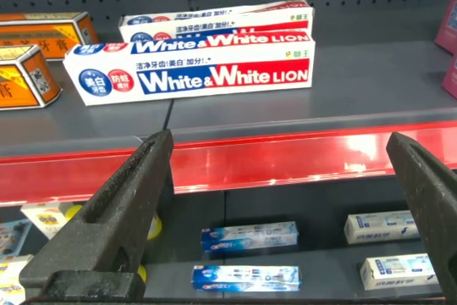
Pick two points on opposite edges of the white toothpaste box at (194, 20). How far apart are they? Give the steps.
Actual size ≈ 21.3 cm
Opposite edges: (119, 24), (312, 16)
Apparent size = √((312 - 119)² + (24 - 16)²) = 193 px
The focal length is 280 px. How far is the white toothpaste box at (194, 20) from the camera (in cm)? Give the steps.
Depth = focal length · actual size / apparent size = 280 · 21.3 / 193 = 30.9 cm
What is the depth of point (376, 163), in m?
0.226
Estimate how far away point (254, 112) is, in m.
0.235
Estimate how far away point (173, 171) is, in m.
0.220
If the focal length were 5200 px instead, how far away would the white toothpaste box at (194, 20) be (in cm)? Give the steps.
Depth = focal length · actual size / apparent size = 5200 · 21.3 / 193 = 573.9 cm
